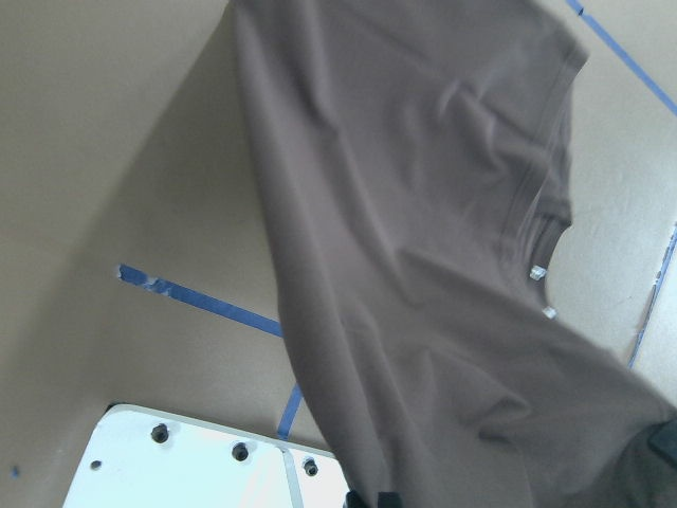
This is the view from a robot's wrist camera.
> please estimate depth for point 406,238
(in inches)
Approximately 15.6 in.
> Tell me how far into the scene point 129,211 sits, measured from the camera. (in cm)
Approximately 32.3 cm.
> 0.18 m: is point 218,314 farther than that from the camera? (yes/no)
Yes.
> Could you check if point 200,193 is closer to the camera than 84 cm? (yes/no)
Yes.
